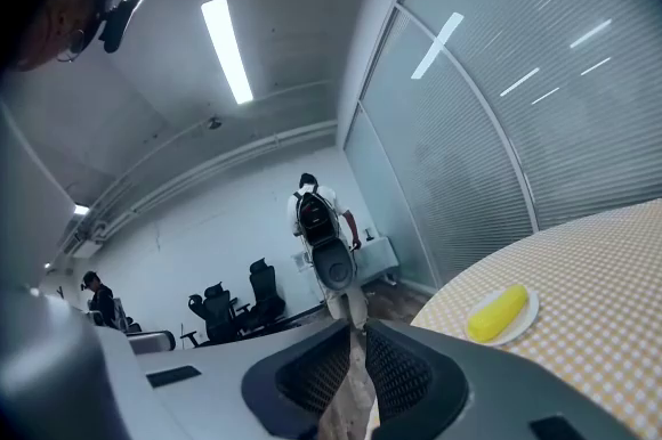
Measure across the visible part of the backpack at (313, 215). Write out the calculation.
Real size ≈ 44.9 cm
Endpoints: (305, 193), (324, 242)
Apparent size = √((324 - 305)² + (242 - 193)²) = 53 px
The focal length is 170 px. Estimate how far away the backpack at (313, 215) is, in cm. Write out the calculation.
Depth = focal length · real size / apparent size = 170 · 44.9 / 53 = 144.0 cm
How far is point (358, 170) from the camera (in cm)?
249.2
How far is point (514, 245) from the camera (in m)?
0.49
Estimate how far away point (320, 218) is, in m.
1.45
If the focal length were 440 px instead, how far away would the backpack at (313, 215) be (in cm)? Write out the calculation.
Depth = focal length · real size / apparent size = 440 · 44.9 / 53 = 372.8 cm
